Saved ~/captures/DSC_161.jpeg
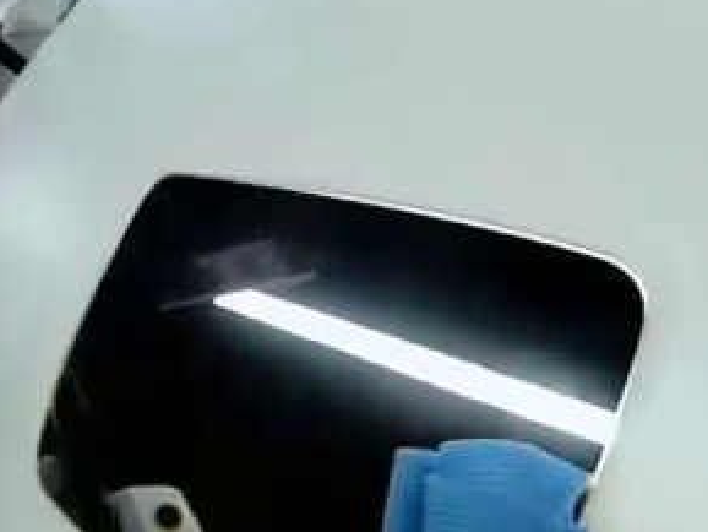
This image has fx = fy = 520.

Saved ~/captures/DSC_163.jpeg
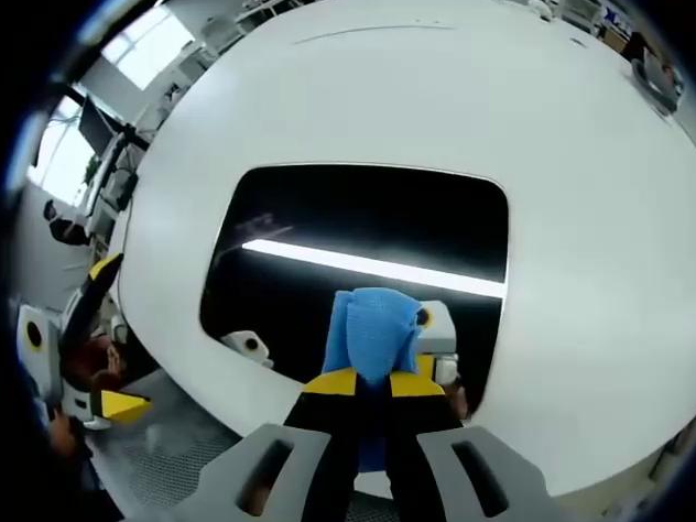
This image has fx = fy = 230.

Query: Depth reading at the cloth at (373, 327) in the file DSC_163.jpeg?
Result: Its depth is about 0.100 metres.
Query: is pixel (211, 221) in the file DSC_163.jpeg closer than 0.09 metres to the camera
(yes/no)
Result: No
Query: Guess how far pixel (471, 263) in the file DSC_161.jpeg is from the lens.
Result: The depth is 0.154 metres.
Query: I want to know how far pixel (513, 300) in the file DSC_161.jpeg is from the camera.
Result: That's 0.143 metres.
